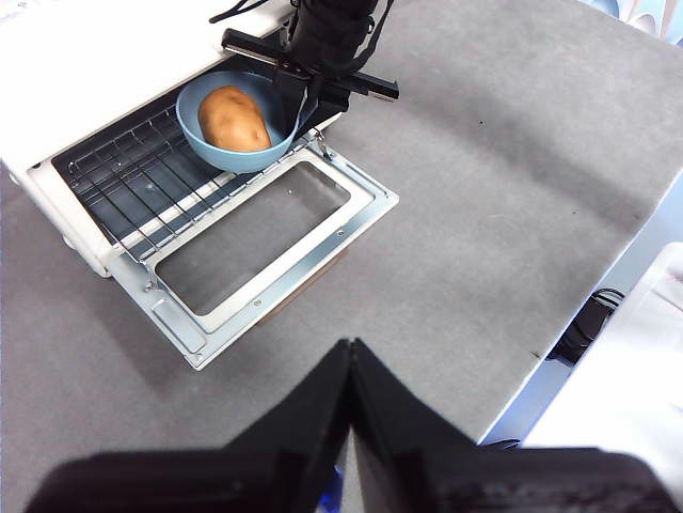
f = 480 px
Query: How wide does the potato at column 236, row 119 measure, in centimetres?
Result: It measures about 6.5 centimetres.
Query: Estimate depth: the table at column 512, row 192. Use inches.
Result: The camera is 24.9 inches from the table at column 512, row 192.
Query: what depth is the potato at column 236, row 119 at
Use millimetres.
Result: I'd estimate 501 millimetres.
